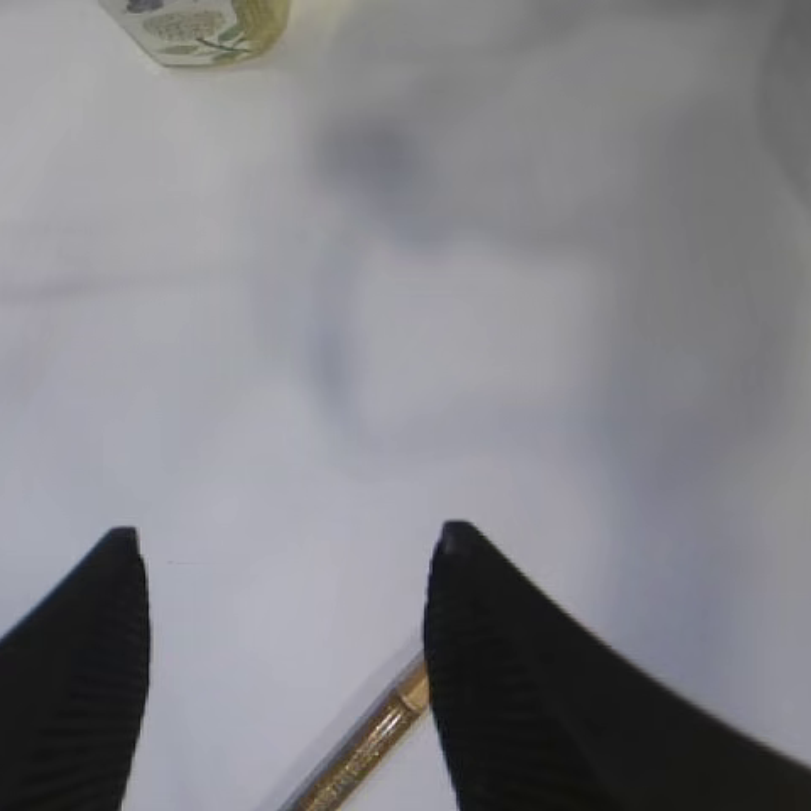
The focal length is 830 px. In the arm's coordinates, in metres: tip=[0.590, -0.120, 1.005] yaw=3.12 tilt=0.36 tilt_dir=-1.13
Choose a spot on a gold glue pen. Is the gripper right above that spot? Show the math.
Gold glue pen: pixel (406, 702)
Spot straight below the gripper: (359, 380)
Gap right in the picture ~ 0.021 m
Gap up in the picture ~ -0.122 m
Picture right, in the arm's axes = (cos(yaw), sin(yaw)) = (cos(3.12), sin(3.12)) = (-1.000, 0.022)
Picture up, in the arm's axes = (-sin(yaw), cos(yaw)) = (-0.022, -1.000)
Move = gap right * picture right + gap up * picture up = 0.021 * (-1.000, 0.022) + (-0.122) * (-0.022, -1.000) = (-0.018, 0.122) m
Target = tip + move = (0.590, -0.120) + (-0.018, 0.122) = (0.572, 0.002) m
Distance to move = sqrt((-0.018)**2 + 0.122**2) = 0.123 m
Lined up (within 0.02 m)? 0.123 >= 0.02, so no
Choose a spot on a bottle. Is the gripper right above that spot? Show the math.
Bottle: pixel (179, 32)
Spot straight below the gripper: (359, 380)
Gap right in the picture ~ -0.062 m
Gap up in the picture ~ 0.125 m
Picture right, in the arm's axes = (cos(yaw), sin(yaw)) = (cos(3.12), sin(3.12)) = (-1.000, 0.022)
Picture up, in the arm's axes = (-sin(yaw), cos(yaw)) = (-0.022, -1.000)
Move = gap right * picture right + gap up * picture up = -0.062 * (-1.000, 0.022) + 0.125 * (-0.022, -1.000) = (0.059, -0.126) m
Target = tip + move = (0.590, -0.120) + (0.059, -0.126) = (0.649, -0.246) m
Distance to move = sqrt(0.059**2 + (-0.126)**2) = 0.139 m
Lined up (within 0.02 m)? 0.139 >= 0.02, so no
